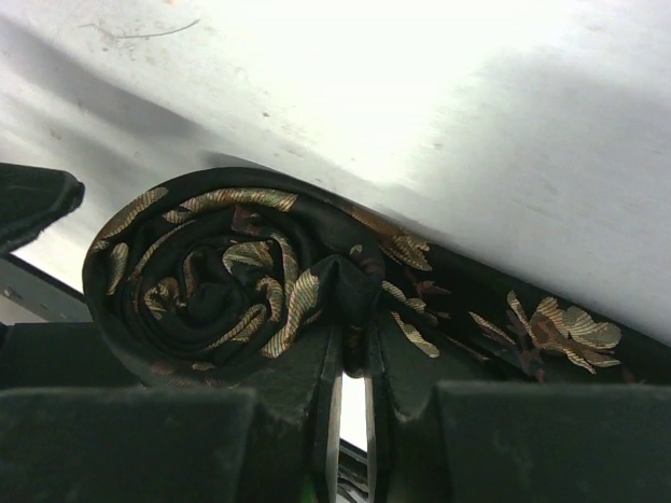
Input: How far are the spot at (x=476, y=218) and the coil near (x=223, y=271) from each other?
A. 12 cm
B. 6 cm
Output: B
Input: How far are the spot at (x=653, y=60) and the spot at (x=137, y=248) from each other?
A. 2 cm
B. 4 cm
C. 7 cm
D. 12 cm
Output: D
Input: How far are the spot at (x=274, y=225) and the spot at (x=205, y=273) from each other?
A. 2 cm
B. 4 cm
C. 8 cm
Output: A
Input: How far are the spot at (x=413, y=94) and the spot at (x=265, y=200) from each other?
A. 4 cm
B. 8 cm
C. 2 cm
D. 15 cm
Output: A
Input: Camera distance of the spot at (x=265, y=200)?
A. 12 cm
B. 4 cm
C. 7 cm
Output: A
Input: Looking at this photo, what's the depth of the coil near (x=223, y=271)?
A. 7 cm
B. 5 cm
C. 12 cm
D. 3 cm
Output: C
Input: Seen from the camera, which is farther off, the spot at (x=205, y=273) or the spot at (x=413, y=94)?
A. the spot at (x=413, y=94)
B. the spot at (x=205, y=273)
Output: B
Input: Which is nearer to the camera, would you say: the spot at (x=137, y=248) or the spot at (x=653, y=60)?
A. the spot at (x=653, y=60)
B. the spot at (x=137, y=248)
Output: A
